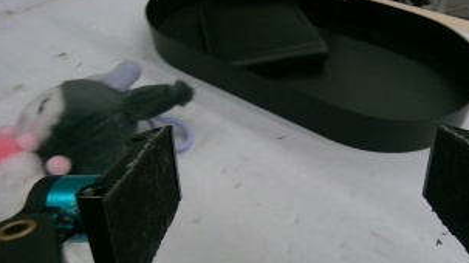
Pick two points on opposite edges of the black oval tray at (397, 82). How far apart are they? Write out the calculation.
Actual size ~ 28.9 cm
Edge pixels: (148, 7), (467, 106)
Size in the image = sqrt((467 - 148)**2 + (106 - 7)**2) = 334 px
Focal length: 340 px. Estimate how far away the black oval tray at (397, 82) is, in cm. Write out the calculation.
Distance = focal length * actual size / size in the image = 340 * 28.9 / 334 = 29.4 cm
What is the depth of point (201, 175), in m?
0.213
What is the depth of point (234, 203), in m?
0.200
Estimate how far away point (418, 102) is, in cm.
26.3
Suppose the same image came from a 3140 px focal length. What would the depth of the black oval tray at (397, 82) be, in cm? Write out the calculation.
Distance = focal length * actual size / size in the image = 3140 * 28.9 / 334 = 271.7 cm
